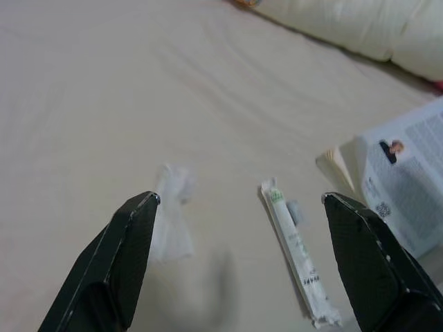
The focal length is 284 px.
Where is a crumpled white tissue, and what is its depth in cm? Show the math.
Position in the image: (171, 220)
Endpoints: (171, 259), (172, 165)
Apparent size = √((172 − 171)² + (259 − 165)²) = 94 px
True size ≈ 10.6 cm
Distance = focal length × true size ÷ apparent size = 284 × 10.6 ÷ 94 = 32.0 cm
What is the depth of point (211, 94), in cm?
40.0
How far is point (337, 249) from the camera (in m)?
0.10
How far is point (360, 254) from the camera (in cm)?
8.4
